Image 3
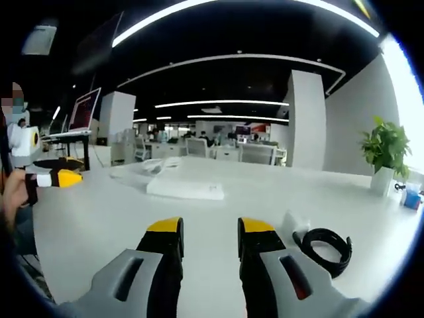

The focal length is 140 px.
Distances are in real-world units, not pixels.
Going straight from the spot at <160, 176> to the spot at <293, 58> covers 3.06 metres.
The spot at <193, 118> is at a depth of 4.89 metres.
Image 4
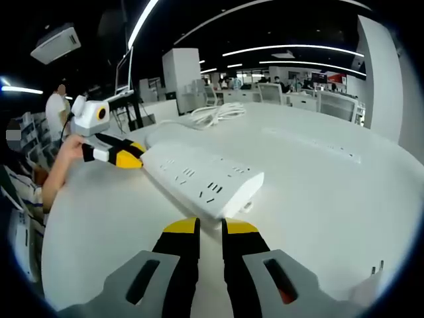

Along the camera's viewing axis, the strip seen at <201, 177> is 0.17 metres out.
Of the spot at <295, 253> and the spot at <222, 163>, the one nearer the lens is the spot at <295, 253>.
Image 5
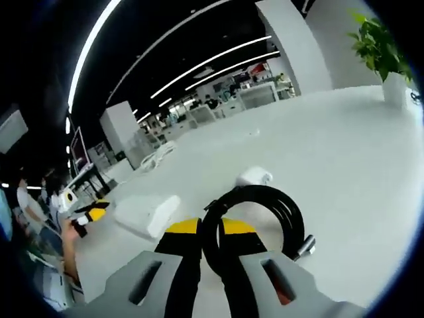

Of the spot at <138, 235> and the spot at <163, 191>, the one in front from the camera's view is the spot at <138, 235>.
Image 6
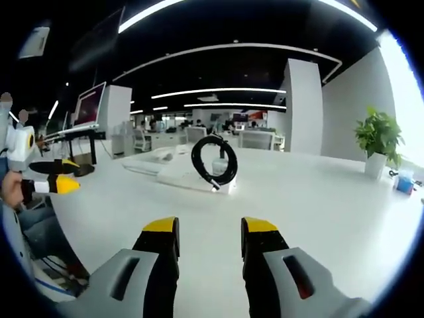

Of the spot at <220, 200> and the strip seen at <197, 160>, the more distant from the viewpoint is the spot at <220, 200>.
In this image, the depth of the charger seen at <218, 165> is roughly 0.30 metres.
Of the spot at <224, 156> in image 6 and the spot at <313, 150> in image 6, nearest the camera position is the spot at <224, 156> in image 6.
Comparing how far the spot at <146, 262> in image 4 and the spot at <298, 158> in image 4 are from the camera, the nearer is the spot at <146, 262> in image 4.
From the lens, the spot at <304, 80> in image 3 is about 2.36 metres away.
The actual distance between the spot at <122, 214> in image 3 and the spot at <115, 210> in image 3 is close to 0.03 metres.
